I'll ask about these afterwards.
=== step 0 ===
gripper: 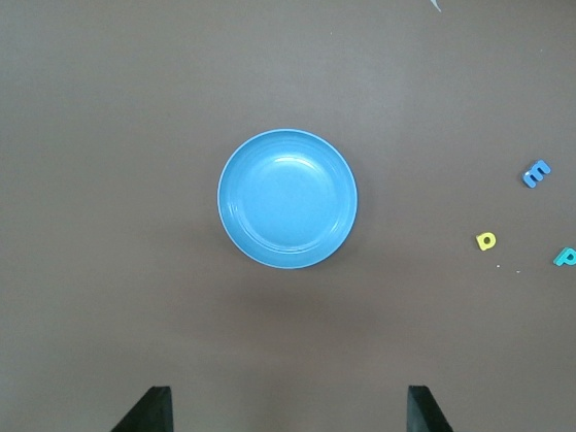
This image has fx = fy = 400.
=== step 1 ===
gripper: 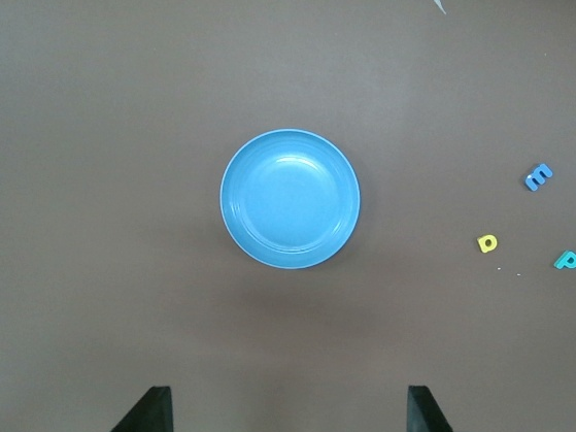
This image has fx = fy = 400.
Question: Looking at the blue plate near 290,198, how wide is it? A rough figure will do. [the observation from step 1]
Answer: 8 inches

